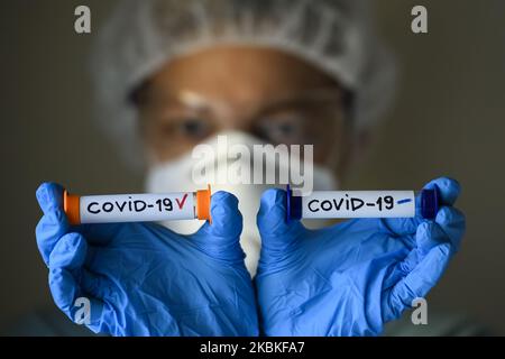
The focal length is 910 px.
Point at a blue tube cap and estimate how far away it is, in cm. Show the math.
Pixel: (293, 205)
Edge pixels: (288, 185), (294, 219)
Size in pixels = sqrt((294 - 288)^2 + (219 - 185)^2) = 35 px
Actual size ≈ 1.7 cm
Distance = focal length * actual size / size in pixels = 910 * 1.7 / 35 = 44.2 cm
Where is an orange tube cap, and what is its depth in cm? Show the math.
Pixel: (203, 204)
Edge pixels: (203, 219), (208, 185)
Size in pixels = sqrt((208 - 203)^2 + (219 - 185)^2) = 34 px
Actual size ≈ 1.7 cm
Distance = focal length * actual size / size in pixels = 910 * 1.7 / 34 = 45.5 cm
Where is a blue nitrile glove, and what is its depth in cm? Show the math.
Pixel: (150, 273)
Edge pixels: (40, 252), (254, 293)
Size in pixels = sqrt((254 - 40)^2 + (293 - 252)^2) = 218 px
Actual size ≈ 11.3 cm
Distance = focal length * actual size / size in pixels = 910 * 11.3 / 218 = 47.2 cm
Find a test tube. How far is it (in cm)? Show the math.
Pixel: (363, 204)
Edge pixels: (286, 205), (438, 203)
Size in pixels = sqrt((438 - 286)^2 + (205 - 203)^2) = 152 px
Actual size ≈ 7.5 cm
Distance = focal length * actual size / size in pixels = 910 * 7.5 / 152 = 44.9 cm
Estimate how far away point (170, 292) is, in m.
0.480
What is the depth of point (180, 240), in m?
0.490
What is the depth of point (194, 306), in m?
0.483
